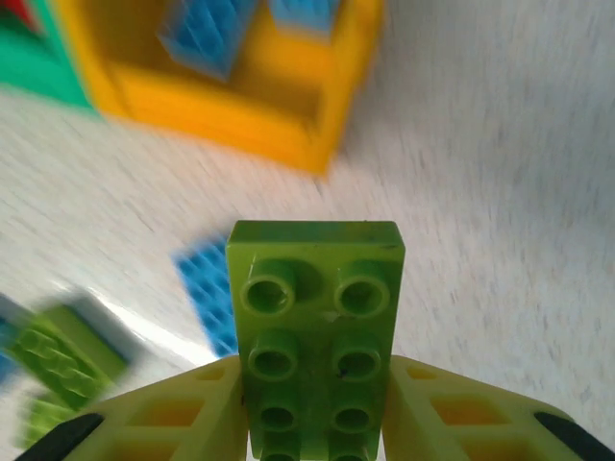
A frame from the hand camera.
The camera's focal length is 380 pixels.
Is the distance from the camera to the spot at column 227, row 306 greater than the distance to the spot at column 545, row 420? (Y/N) Y
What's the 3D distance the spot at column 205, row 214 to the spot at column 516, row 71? 189 mm
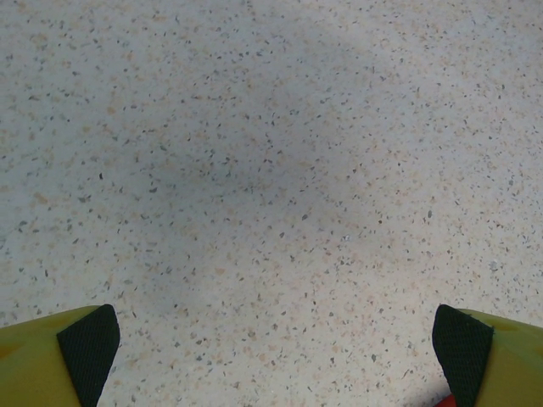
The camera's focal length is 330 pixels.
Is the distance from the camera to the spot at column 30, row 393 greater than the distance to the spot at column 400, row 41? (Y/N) N
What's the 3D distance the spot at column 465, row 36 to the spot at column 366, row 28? 95 mm
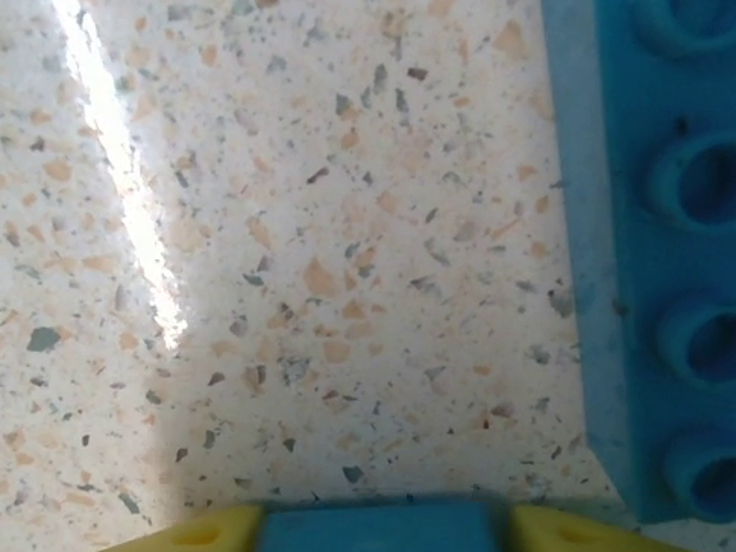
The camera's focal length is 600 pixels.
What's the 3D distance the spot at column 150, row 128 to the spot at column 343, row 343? 38 mm
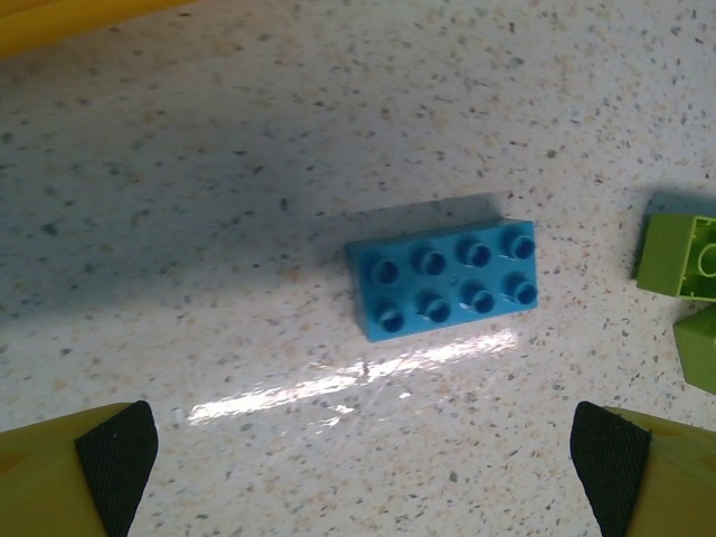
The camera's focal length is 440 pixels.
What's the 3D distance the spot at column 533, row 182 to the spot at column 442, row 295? 62 mm
